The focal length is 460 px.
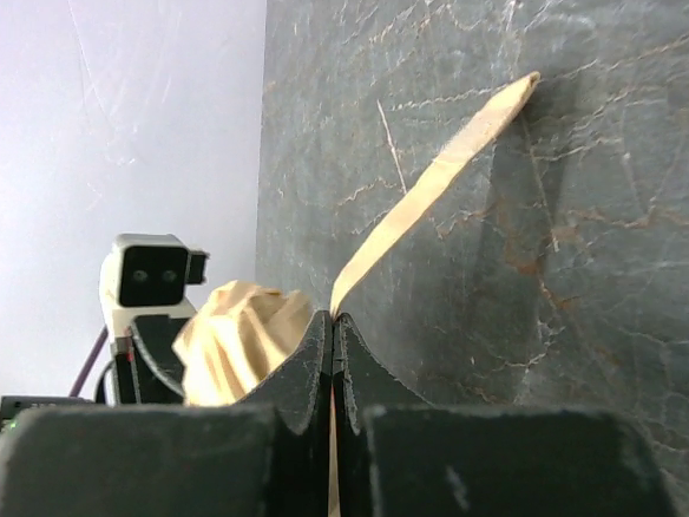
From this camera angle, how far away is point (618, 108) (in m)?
0.113

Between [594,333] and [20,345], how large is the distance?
2.420 feet

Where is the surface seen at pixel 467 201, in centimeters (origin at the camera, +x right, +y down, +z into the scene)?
(4.5, -2.1, 17.1)

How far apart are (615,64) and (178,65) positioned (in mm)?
562

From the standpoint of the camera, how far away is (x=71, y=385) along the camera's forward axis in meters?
0.683

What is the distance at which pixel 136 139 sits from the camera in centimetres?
58.5

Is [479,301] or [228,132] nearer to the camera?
[479,301]

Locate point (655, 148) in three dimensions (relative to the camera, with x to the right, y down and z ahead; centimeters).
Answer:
(7.0, -2.5, 10.5)

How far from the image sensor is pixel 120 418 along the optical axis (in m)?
0.034

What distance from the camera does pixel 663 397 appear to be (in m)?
0.103

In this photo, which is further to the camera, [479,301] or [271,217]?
[271,217]

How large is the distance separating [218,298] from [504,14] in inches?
5.49

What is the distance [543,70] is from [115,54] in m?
0.556

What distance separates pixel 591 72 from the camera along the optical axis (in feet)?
0.394

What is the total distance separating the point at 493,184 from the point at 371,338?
0.128m

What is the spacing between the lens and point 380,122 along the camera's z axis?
24.1 centimetres

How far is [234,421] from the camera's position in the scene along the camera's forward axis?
34 millimetres

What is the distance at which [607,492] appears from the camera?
31mm

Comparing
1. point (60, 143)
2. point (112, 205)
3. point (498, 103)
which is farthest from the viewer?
point (112, 205)

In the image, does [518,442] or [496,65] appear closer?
[518,442]

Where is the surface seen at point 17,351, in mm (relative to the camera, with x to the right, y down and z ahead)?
(-461, 130, 636)

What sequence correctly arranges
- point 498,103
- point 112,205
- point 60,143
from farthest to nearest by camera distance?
1. point 112,205
2. point 60,143
3. point 498,103

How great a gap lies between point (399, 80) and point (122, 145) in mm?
479
